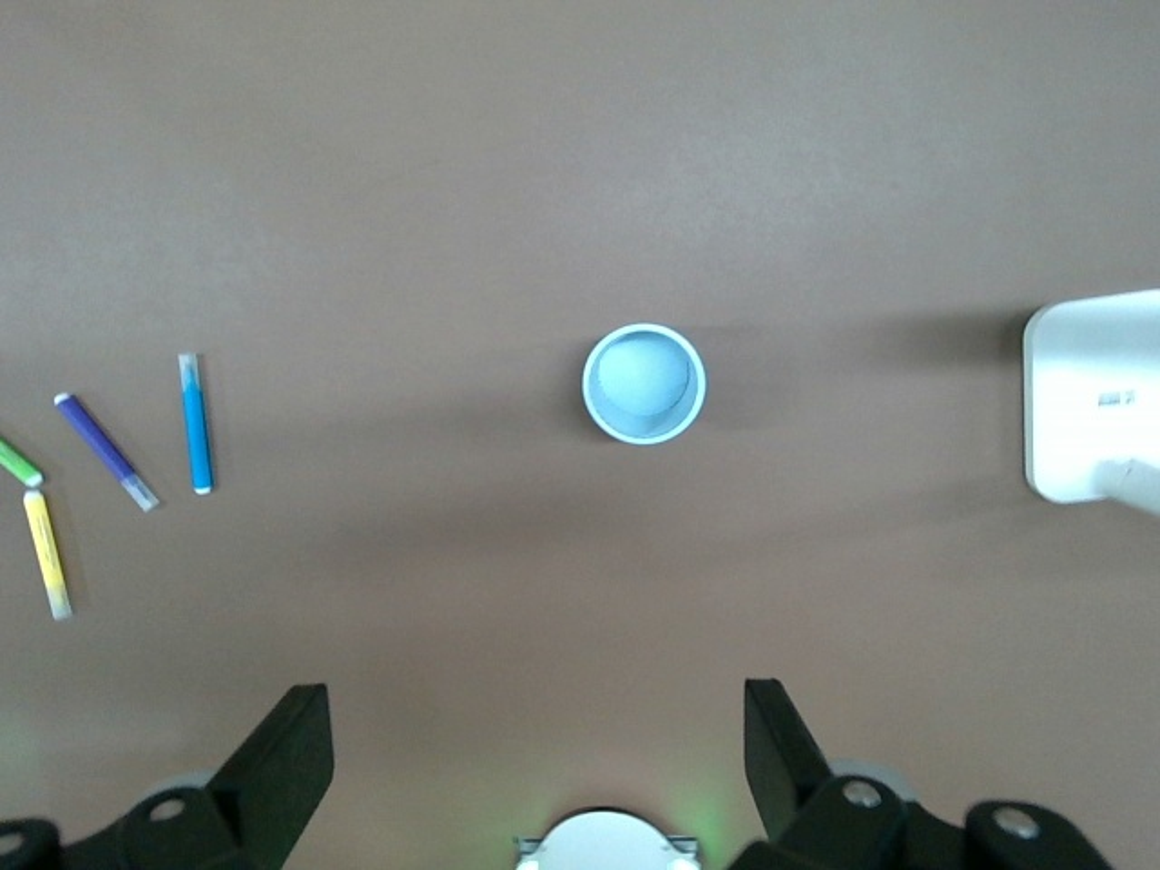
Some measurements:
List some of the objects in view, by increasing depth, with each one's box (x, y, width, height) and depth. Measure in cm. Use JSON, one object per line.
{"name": "light blue round cup", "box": [582, 323, 125, 123], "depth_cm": 61.1}
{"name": "blue marker", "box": [54, 393, 106, 118], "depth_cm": 65.3}
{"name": "blue marker", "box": [178, 353, 36, 142], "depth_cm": 65.4}
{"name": "green marker", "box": [0, 439, 44, 50], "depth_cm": 66.9}
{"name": "yellow marker", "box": [24, 489, 48, 131], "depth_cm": 67.8}

